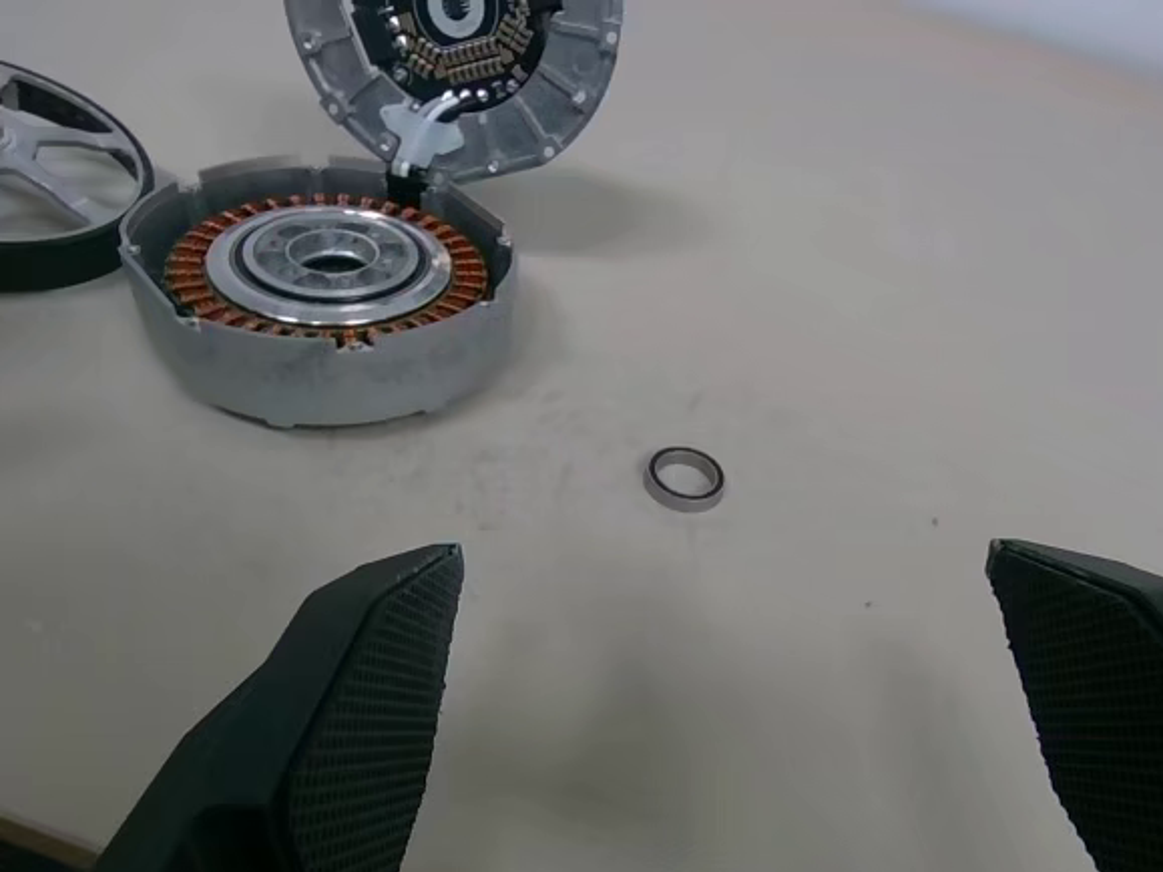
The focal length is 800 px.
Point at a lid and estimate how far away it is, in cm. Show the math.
Pixel: (452, 89)
Edges: (318, 91), (605, 91)
Span in pixels = 605 - 318 = 287 px
True span ≈ 8.4 cm
Distance from the camera = focal length · true span / span in pixels = 800 · 8.4 / 287 = 23.4 cm
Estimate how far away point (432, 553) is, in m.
0.095
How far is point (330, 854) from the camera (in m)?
0.063
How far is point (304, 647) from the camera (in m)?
0.071
